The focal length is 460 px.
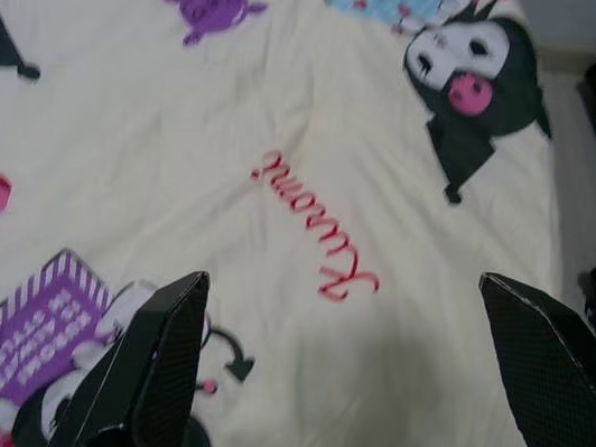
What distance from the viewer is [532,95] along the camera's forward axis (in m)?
0.453

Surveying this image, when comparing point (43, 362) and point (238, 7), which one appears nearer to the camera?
point (43, 362)

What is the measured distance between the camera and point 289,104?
1.483ft

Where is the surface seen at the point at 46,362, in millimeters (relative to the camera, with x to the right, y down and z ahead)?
(-185, 102, 340)

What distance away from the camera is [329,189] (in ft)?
1.367

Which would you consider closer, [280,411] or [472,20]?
[280,411]

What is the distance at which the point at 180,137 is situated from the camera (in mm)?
434

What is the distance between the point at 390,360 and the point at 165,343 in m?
0.318

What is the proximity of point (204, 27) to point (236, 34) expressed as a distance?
37 millimetres

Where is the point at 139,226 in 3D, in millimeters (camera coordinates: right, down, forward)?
(-134, 2, 391)

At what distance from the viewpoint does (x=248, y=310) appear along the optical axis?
0.381m

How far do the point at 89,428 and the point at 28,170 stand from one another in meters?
0.400

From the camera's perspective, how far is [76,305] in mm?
357

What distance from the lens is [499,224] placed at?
401 millimetres

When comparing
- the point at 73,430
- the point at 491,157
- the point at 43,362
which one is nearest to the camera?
the point at 73,430

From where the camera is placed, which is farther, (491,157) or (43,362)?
(491,157)

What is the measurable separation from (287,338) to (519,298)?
29.6 cm

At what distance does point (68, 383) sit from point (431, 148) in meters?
0.365

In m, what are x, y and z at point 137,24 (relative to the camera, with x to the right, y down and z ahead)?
(-0.173, -0.216, 0.497)

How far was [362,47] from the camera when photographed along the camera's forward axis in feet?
1.565

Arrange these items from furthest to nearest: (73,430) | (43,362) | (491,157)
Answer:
(491,157)
(43,362)
(73,430)

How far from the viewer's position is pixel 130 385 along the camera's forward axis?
72 millimetres

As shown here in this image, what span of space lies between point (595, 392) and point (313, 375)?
12.49 inches
